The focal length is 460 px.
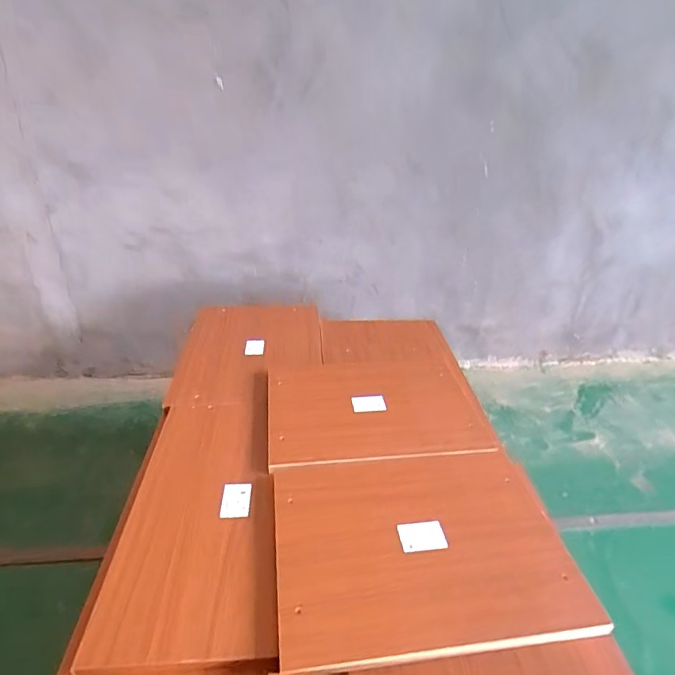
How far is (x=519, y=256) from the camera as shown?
6.019ft

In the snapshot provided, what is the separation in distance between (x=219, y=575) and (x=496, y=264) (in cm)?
157.2

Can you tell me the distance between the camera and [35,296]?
63.71 inches

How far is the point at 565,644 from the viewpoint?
54.0 centimetres

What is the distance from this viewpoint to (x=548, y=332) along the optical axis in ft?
6.677

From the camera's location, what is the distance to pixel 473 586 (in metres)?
0.586

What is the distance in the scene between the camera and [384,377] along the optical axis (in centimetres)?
96.6

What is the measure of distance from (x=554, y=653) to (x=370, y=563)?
0.229 meters

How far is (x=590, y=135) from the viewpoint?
1.795 meters

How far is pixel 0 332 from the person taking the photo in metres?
1.684

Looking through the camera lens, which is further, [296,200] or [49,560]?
[296,200]

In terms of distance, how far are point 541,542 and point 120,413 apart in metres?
1.485

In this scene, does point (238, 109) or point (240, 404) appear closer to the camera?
point (240, 404)

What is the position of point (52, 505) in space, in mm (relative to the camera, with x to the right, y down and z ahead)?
(-842, 497, 1357)

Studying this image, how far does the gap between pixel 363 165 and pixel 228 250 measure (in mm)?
558

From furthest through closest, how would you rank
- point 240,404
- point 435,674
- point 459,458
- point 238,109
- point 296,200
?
1. point 296,200
2. point 238,109
3. point 240,404
4. point 459,458
5. point 435,674

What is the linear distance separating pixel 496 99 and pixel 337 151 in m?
0.609

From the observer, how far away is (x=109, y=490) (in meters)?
1.355

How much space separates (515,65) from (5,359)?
2148 mm

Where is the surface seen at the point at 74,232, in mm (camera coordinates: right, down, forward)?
(-896, -358, 1566)

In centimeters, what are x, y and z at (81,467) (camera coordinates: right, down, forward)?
(-80.6, 40.9, 144.7)

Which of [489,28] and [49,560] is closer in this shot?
[49,560]

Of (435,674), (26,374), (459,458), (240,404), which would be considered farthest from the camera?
(26,374)
